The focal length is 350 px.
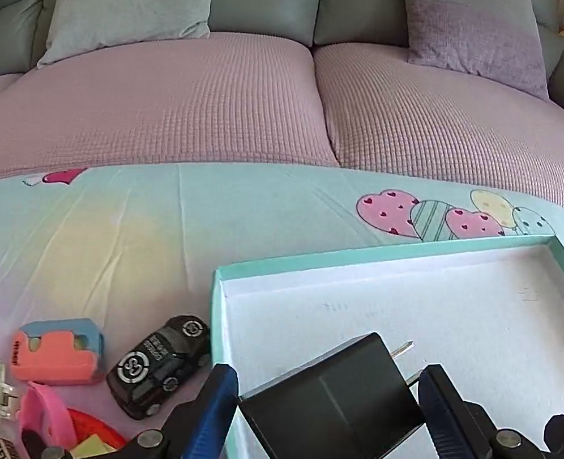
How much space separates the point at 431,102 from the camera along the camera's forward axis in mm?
475

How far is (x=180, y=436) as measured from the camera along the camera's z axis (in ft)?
0.235

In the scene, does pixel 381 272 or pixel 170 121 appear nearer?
pixel 381 272

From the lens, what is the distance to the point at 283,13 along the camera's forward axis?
28.54 inches

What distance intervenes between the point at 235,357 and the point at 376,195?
0.190 m

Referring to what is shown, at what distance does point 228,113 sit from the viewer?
0.415 m

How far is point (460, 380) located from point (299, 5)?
0.849 m

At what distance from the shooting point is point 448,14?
0.586m

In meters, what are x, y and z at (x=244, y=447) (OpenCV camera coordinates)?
(-0.023, 0.114, 0.158)

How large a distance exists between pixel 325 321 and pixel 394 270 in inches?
2.50

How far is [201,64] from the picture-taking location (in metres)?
0.522

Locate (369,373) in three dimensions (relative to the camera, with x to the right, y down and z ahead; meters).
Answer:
(0.026, 0.042, 0.094)

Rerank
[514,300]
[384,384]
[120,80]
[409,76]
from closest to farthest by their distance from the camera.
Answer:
[384,384]
[514,300]
[120,80]
[409,76]

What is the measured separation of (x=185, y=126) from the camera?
390mm

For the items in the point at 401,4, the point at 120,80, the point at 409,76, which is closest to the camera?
the point at 120,80

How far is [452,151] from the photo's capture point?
1.330 ft

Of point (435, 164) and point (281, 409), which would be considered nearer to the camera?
point (281, 409)

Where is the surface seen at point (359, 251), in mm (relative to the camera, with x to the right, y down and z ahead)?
(50, 14, 219)

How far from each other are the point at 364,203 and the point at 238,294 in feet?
0.463

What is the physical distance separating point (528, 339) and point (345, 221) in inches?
6.87

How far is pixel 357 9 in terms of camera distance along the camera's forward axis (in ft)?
2.314

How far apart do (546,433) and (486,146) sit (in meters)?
0.401
